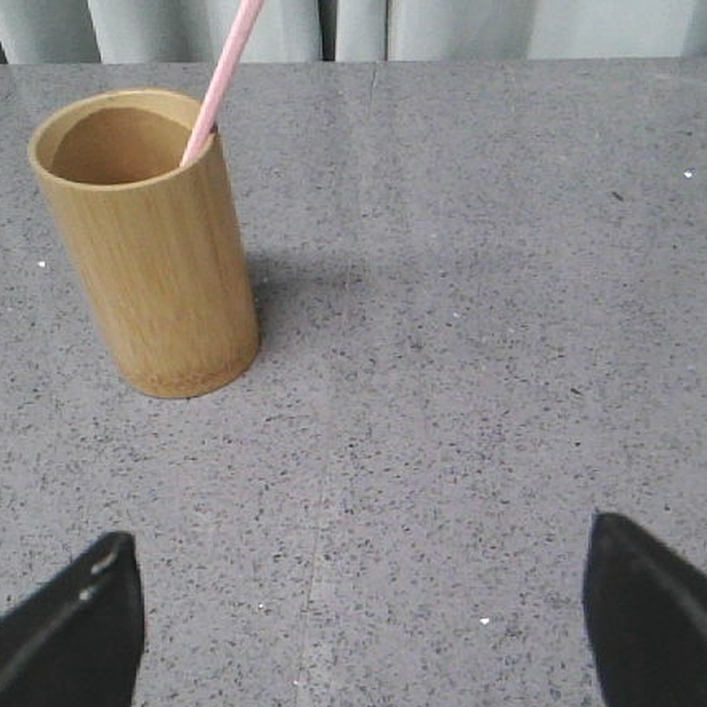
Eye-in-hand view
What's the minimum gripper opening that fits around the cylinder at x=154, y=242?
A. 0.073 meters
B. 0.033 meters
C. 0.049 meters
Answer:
A. 0.073 meters
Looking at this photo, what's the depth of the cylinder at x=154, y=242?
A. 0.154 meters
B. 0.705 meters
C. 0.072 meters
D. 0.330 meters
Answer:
D. 0.330 meters
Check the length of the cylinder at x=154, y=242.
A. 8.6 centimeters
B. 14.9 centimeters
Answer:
B. 14.9 centimeters
